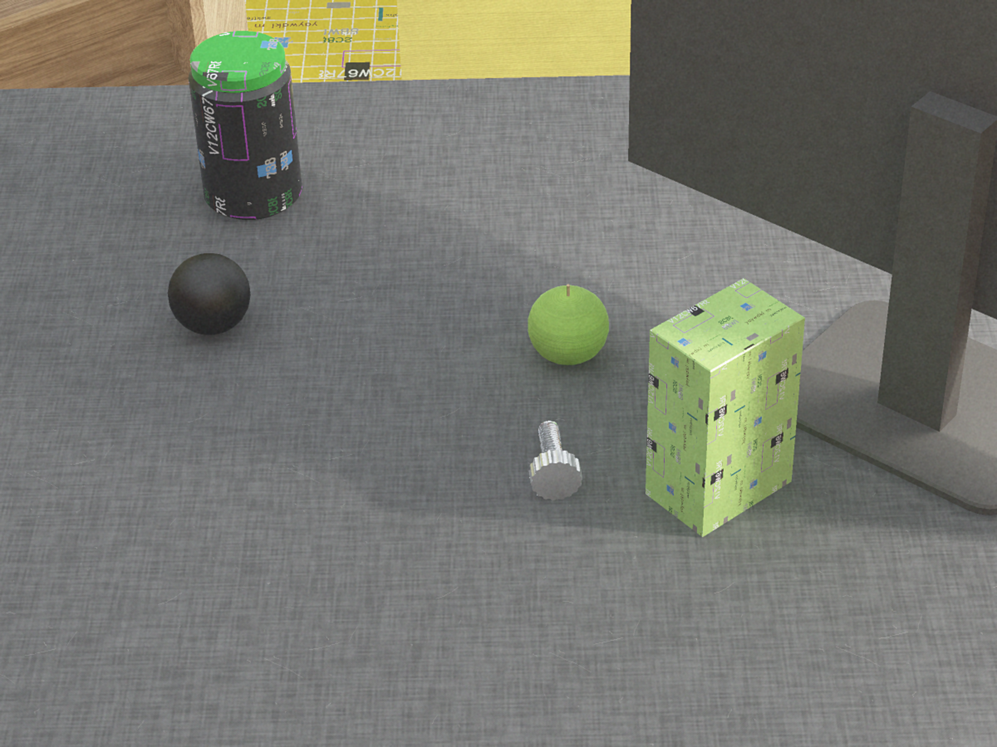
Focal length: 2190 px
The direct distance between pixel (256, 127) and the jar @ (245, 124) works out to 1 centimeter.
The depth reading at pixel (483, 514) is 162 centimeters.
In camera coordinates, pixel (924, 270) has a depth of 159 centimeters.
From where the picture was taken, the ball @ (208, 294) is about 175 centimeters away.
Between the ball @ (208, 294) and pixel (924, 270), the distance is 56 centimeters.
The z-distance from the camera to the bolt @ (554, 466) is 161 centimeters.
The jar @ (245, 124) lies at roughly 185 centimeters from the camera.
